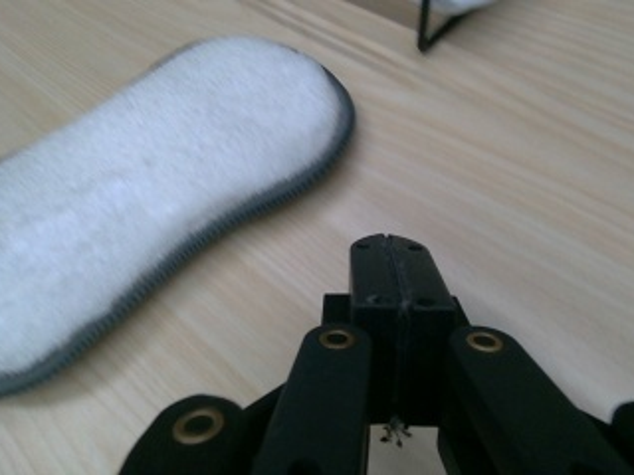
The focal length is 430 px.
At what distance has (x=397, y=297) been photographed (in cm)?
7.7

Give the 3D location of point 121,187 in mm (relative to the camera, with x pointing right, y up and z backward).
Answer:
(-66, 17, -151)

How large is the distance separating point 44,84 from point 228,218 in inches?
5.31

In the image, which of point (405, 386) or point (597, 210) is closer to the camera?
point (405, 386)

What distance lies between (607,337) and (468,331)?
0.08 metres

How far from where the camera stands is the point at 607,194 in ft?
0.48

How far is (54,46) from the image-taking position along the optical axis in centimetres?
22.5

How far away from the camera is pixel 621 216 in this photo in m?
0.14

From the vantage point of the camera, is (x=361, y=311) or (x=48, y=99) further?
(x=48, y=99)

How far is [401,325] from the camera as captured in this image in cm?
7.4

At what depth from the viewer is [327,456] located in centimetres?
4.7

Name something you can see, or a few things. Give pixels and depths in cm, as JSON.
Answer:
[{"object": "desk", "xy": [619, 149], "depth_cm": 15.6}]

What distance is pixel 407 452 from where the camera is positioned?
10.0 cm

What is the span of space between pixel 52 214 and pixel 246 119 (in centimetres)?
7.3

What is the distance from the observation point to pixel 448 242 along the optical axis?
0.481 ft

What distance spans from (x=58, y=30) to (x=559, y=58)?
0.25 m

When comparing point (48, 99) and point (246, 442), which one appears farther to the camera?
point (48, 99)

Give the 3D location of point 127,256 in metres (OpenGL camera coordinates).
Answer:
(-0.060, -0.006, -0.141)
